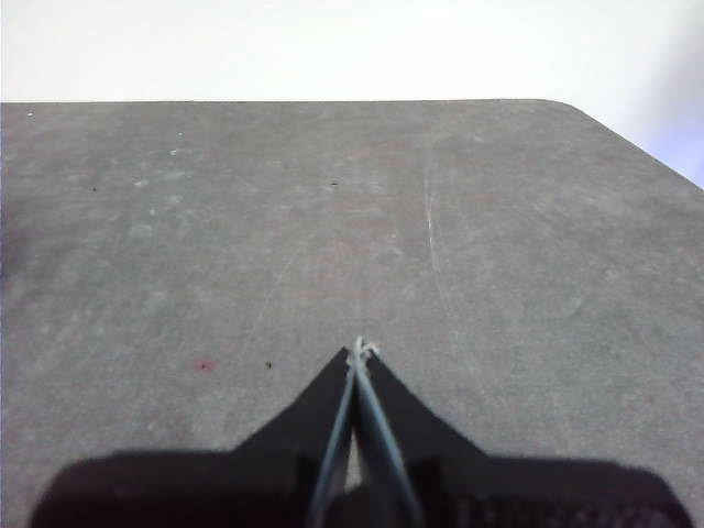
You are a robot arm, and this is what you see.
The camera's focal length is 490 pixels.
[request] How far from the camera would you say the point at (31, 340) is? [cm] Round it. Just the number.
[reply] 30
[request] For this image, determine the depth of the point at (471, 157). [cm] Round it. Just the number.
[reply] 57
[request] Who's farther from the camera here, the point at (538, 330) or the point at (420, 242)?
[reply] point at (420, 242)
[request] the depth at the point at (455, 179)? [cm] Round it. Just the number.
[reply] 52
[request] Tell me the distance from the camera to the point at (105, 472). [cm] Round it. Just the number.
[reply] 5
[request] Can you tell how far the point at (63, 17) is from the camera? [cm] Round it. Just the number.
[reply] 63
